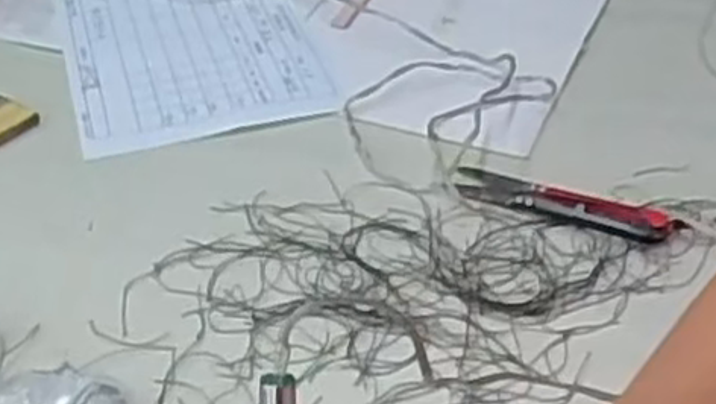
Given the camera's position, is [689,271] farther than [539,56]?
No

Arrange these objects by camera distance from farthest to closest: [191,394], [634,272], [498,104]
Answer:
1. [498,104]
2. [634,272]
3. [191,394]

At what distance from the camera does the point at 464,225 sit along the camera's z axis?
483 millimetres

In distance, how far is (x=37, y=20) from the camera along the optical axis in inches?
25.92

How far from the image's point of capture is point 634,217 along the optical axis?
476 millimetres

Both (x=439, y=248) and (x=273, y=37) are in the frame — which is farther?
(x=273, y=37)

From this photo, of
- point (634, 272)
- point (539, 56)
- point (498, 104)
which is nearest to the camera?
point (634, 272)

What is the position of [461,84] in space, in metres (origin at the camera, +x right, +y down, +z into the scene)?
(0.055, -0.063, 0.571)

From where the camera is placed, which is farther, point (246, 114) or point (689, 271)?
point (246, 114)

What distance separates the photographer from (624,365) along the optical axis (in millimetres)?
411

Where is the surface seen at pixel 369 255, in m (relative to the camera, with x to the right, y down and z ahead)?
(0.005, 0.023, 0.470)

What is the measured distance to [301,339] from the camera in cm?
43.6

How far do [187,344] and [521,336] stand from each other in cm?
13.3

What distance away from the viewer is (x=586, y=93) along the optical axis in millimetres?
560

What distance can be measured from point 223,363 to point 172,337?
1.06 inches

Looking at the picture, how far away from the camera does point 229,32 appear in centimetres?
63.4

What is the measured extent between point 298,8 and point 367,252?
230mm

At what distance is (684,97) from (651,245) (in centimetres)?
12.8

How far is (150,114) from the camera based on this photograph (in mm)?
569

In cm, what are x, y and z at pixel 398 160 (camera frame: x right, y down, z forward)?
(2.0, -2.0, 52.5)

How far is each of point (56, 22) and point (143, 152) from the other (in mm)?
158

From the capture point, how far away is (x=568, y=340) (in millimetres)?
427

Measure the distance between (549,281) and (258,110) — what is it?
190mm
